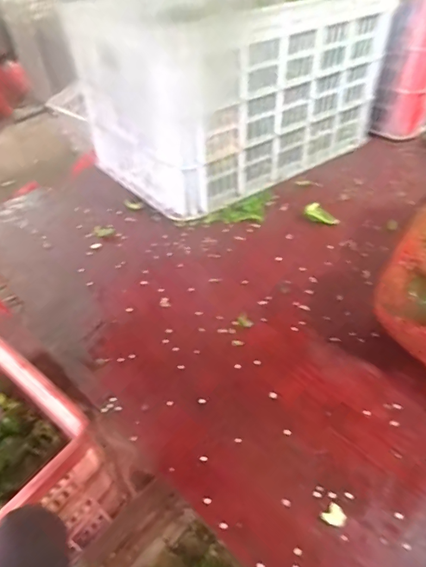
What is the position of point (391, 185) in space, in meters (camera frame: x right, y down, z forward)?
(0.330, -0.181, 0.783)

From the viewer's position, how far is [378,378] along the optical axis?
46.9cm

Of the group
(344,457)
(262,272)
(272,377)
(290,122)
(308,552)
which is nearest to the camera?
(308,552)

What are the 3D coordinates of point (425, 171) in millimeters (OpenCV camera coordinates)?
(423, -222, 844)

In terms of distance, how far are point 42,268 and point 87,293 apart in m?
0.104

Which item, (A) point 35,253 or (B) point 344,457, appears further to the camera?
(A) point 35,253

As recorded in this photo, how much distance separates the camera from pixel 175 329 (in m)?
0.523

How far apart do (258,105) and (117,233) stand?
313 mm

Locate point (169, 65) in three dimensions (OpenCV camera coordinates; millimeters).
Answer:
(-60, -299, 578)

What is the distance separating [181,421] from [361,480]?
0.591ft

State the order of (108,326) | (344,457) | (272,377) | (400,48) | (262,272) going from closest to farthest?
1. (344,457)
2. (272,377)
3. (108,326)
4. (262,272)
5. (400,48)

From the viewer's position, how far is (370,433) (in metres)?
0.417

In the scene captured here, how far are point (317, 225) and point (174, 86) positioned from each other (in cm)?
31.0

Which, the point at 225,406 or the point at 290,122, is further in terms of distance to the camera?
the point at 290,122

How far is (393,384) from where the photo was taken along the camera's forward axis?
1.523 ft

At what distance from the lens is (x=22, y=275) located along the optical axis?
617mm

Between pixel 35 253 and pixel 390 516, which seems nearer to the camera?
pixel 390 516

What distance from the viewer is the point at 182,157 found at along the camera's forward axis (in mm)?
649

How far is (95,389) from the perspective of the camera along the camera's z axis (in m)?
0.459

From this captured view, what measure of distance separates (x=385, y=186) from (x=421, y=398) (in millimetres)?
459

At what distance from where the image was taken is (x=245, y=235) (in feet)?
2.214

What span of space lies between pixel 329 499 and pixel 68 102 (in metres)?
1.811

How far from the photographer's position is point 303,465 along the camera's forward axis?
0.394 m
